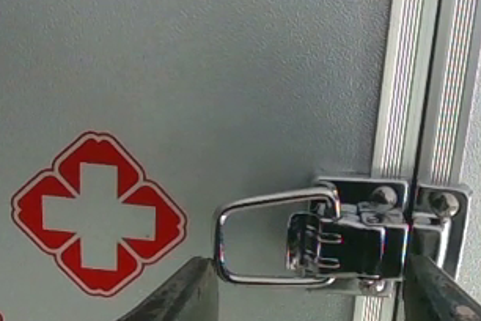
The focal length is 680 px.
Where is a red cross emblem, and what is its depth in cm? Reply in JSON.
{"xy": [96, 156], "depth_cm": 14.5}
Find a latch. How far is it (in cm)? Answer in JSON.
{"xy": [363, 224], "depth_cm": 13.7}
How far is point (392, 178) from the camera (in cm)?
13.6
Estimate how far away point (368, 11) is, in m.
0.126
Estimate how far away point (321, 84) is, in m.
0.131
